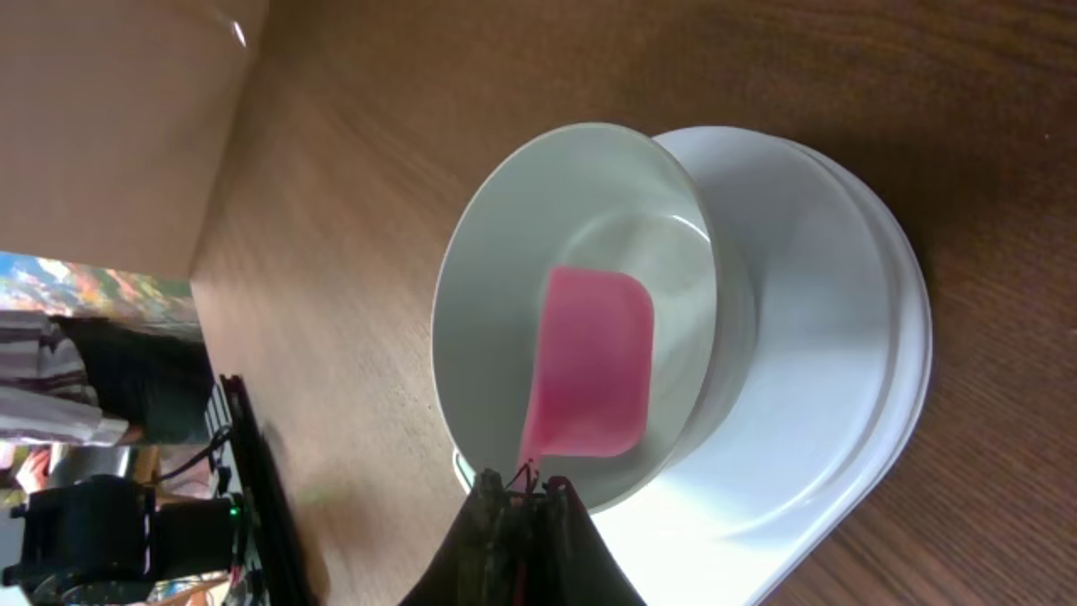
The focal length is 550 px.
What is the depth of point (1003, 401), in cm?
15.4
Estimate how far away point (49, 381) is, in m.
0.980
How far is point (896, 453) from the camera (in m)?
0.157
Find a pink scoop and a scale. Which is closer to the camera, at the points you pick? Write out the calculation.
Pink scoop: pixel (584, 421), depth ≈ 13.4 cm
Scale: pixel (719, 527), depth ≈ 17.3 cm
Comparison: 13.4 < 17.3
Closer to the camera: pink scoop
